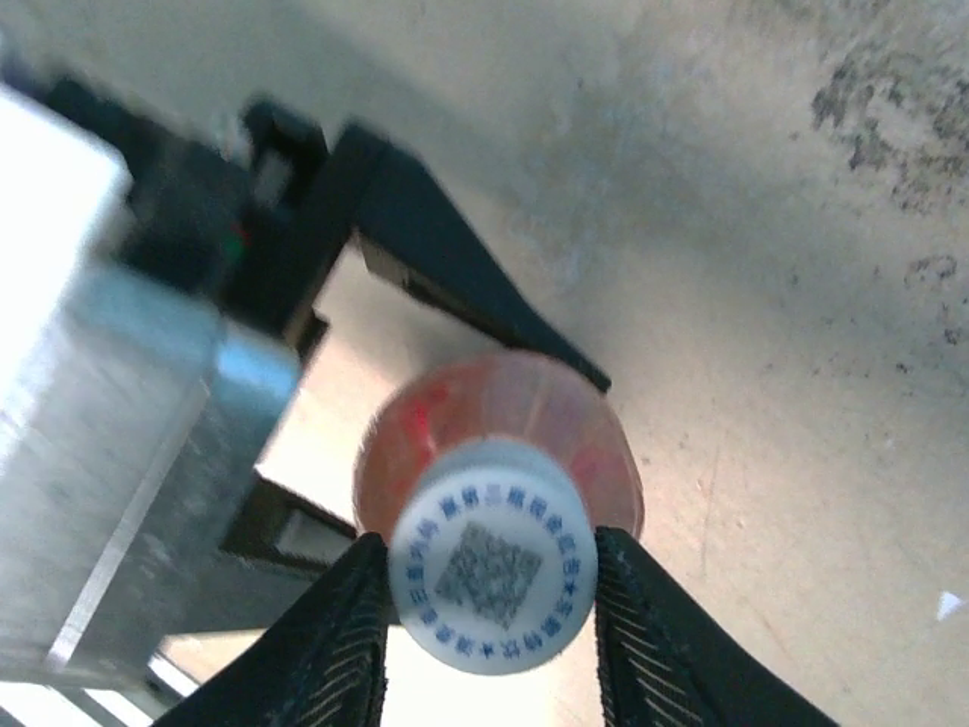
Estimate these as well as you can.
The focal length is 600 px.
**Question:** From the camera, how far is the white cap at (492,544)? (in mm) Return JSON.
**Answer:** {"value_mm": 86}

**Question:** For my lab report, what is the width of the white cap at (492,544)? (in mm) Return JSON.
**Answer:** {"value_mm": 30}

